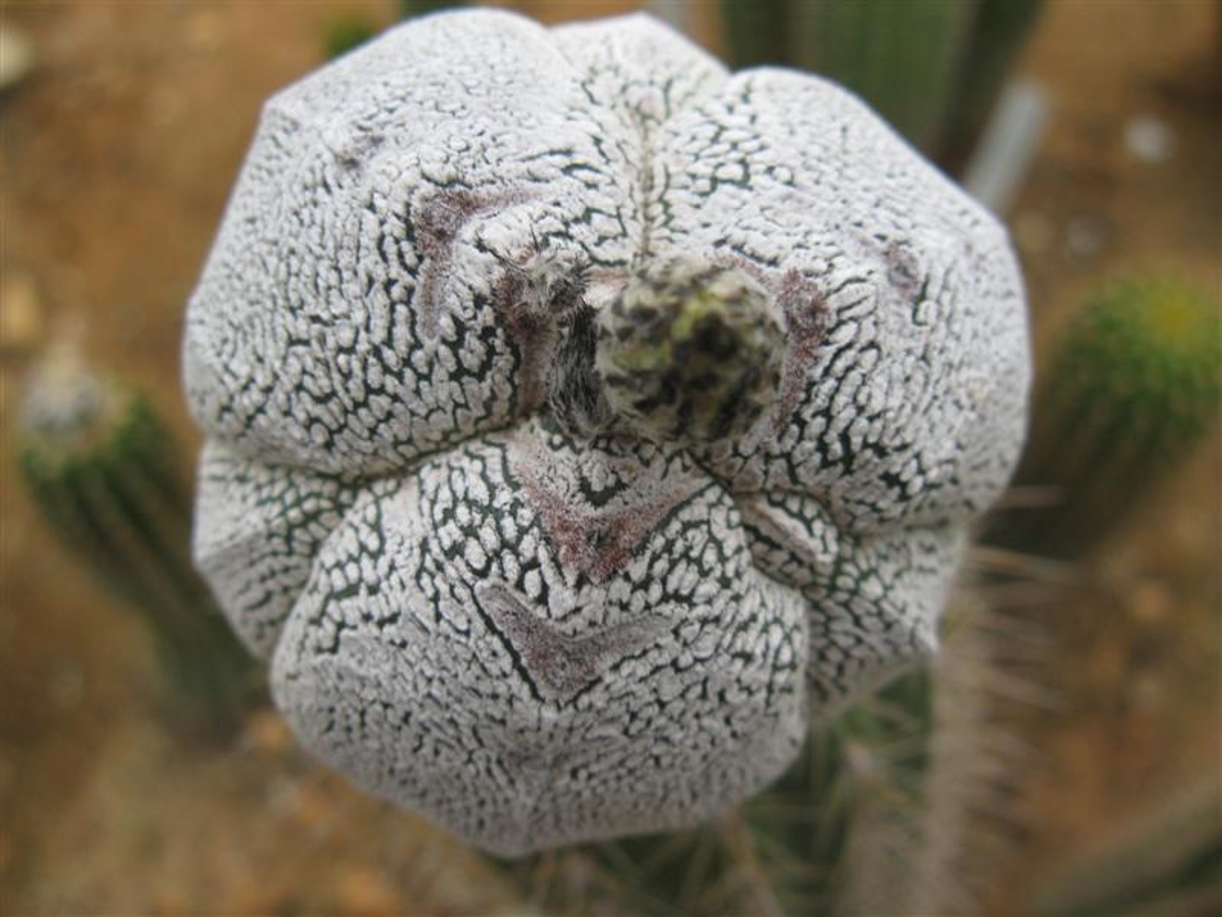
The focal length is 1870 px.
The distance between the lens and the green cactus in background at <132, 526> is 414 mm.
